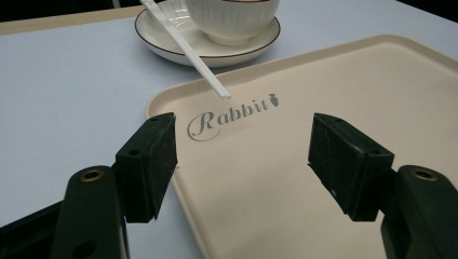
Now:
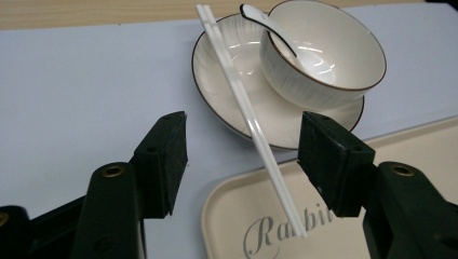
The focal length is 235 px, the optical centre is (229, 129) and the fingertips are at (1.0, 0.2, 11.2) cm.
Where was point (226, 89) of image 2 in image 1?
[171, 43]
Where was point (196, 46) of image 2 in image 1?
[138, 18]
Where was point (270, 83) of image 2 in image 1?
[206, 32]
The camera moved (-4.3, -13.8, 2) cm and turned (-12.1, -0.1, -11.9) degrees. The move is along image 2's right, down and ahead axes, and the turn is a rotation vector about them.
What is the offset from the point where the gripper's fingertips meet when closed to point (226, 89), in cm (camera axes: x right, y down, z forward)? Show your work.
Match in image 1: (171, 43)
Lens distortion: small
Without the rotation = (171, 43) rotated by (12.1, 0.1, 11.9) degrees = (191, -30)
Parallax in y = -30 − 89 = -119 px
Pixels from centre = -30 − 129 = -159 px
Depth = (focal length × move down − pixels from centre × move ahead) / parallax = (235 × (-13.8) − (-159) × 2) / (-119) = (-3243 − (-318)) / (-119) = -2925 / (-119) = 24.6 cm
Right of the camera = (x − centre x) × depth / focal length = (226 − 229) × 24.6 / 235 = -0.3 cm
Down from the camera = (y − centre y) × depth / focal length = (89 − 129) × 24.6 / 235 = -4.2 cm
Offset = (right, down, depth) − fingertips = (-0.3, -4.2, 24.6) − (1.0, 0.2, 11.2) = (-1.3, -4.4, 13.4) cm
Is that point where the fingertips would close? no
